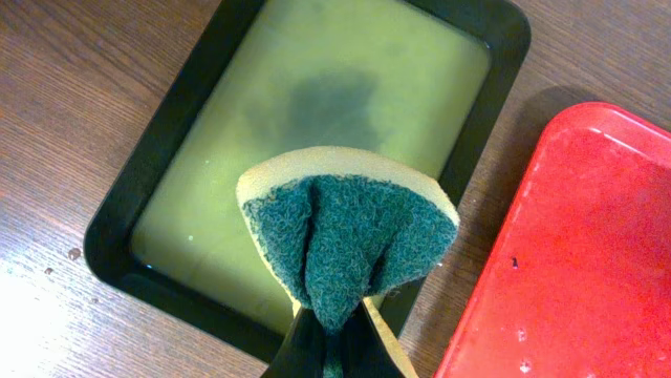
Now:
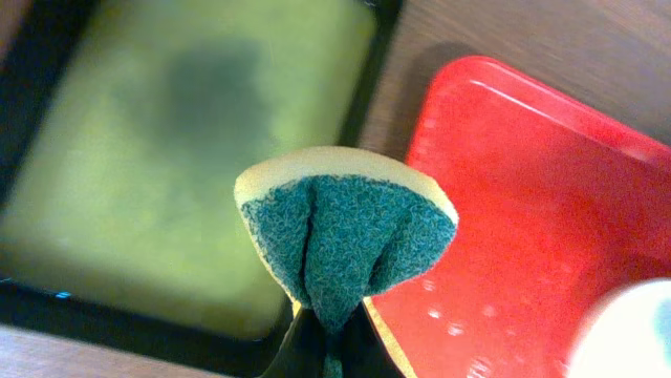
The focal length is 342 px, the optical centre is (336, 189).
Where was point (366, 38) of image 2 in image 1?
[479, 76]
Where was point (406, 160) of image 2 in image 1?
[511, 203]
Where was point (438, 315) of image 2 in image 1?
[528, 368]
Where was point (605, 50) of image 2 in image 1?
out of view
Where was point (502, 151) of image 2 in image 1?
[616, 204]
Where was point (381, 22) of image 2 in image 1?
[496, 62]
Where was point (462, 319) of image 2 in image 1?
[555, 376]
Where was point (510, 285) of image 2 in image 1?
[613, 353]
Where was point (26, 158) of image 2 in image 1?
[171, 161]
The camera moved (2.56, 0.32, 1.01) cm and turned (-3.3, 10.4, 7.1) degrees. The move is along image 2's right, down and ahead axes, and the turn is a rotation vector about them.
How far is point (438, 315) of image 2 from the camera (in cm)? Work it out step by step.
Same point in image 1: (528, 368)
Lens distortion: small
With the camera's turn undone = (528, 368) rotated by (3.3, -10.4, -7.1) degrees = (466, 312)
Shift in x = 466 − 438 = 28 px
Pixels from centre = 466 − 336 = 130 px
Depth = (focal length × move right − pixels from centre × move ahead) ÷ shift = (342 × 2.56 − 130 × 1.01) ÷ 28 = (875.52 − 131.3) ÷ 28 = 744.22 ÷ 28 = 26.6 cm
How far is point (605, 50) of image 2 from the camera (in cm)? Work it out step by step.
Same point in image 1: out of view, so can't triangulate
Estimated depth ≈ 31.9 cm
